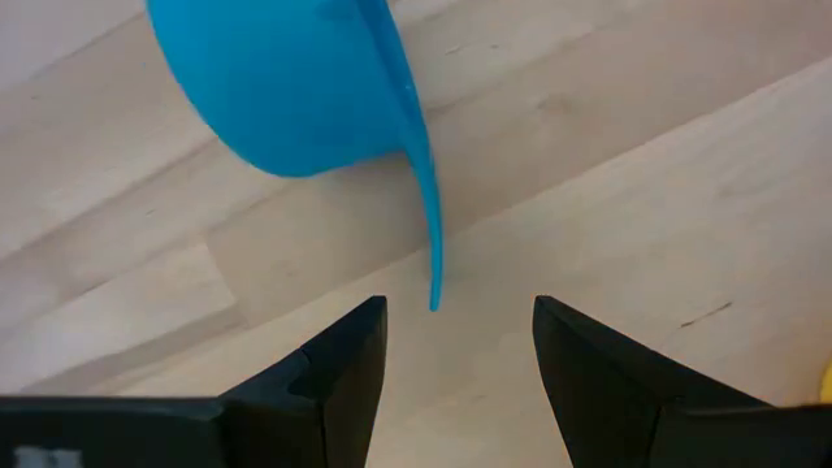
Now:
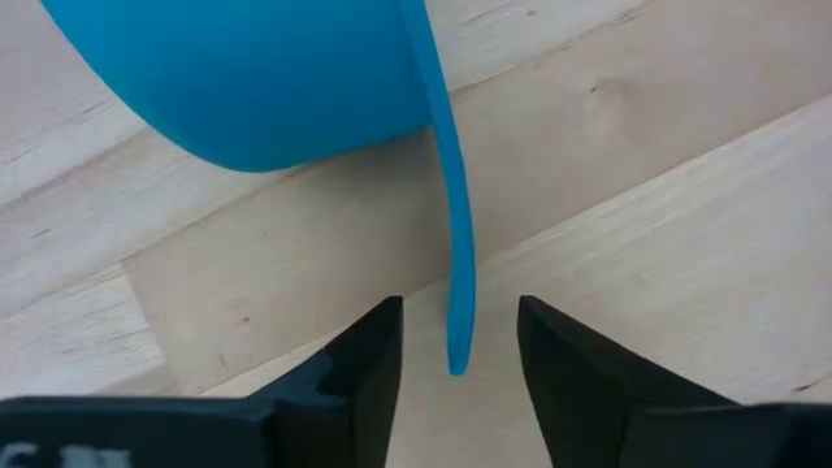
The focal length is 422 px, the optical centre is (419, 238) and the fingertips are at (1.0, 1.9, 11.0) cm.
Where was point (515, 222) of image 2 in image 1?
[481, 203]
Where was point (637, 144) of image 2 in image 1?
[573, 146]
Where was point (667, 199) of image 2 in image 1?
[599, 185]
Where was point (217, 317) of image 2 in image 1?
[270, 272]
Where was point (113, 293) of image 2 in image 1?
[198, 255]
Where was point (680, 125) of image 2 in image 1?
[606, 131]
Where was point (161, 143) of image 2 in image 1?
[225, 149]
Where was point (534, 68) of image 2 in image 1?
[496, 89]
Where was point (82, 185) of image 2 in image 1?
[174, 178]
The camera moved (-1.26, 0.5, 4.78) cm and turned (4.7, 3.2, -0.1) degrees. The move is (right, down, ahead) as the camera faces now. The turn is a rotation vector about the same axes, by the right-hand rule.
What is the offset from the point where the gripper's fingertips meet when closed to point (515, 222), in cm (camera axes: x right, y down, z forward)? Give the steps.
Match in image 1: (481, 203)
Lens distortion: small
Corrected for the turn = (481, 203) rotated by (-4.7, -3.2, 0.1) degrees = (457, 238)
Shift in x = 457 − 515 = -58 px
Pixels from centre = 457 − 419 = 38 px
Depth = (focal length × move right − pixels from centre × move ahead) / shift = (422 × (-1.26) − 38 × 4.78) / (-58) = (-531.72 − 181.64) / (-58) = -713.36 / (-58) = 12.3 cm
Right of the camera = (x − centre x) × depth / focal length = (515 − 419) × 12.3 / 422 = 2.8 cm
Down from the camera = (y − centre y) × depth / focal length = (222 − 238) × 12.3 / 422 = -0.5 cm
Offset = (right, down, depth) − fingertips = (2.8, -0.5, 12.3) − (1.0, 1.9, 11.0) = (1.8, -2.4, 1.3) cm
Between the fingers? no
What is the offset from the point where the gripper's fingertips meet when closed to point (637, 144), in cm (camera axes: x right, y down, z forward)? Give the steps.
Match in image 1: (573, 146)
Lens distortion: small
Corrected for the turn = (573, 146) rotated by (-4.7, -3.2, 0.1) degrees = (545, 183)
Shift in x = 545 − 637 = -92 px
Pixels from centre = 545 − 419 = 126 px
Depth = (focal length × move right − pixels from centre × move ahead) / shift = (422 × (-1.26) − 126 × 4.78) / (-92) = (-531.72 − 602.28) / (-92) = -1134 / (-92) = 12.3 cm
Right of the camera = (x − centre x) × depth / focal length = (637 − 419) × 12.3 / 422 = 6.4 cm
Down from the camera = (y − centre y) × depth / focal length = (144 − 238) × 12.3 / 422 = -2.7 cm
Offset = (right, down, depth) − fingertips = (6.4, -2.7, 12.3) − (1.0, 1.9, 11.0) = (5.4, -4.6, 1.3) cm
Between the fingers? no
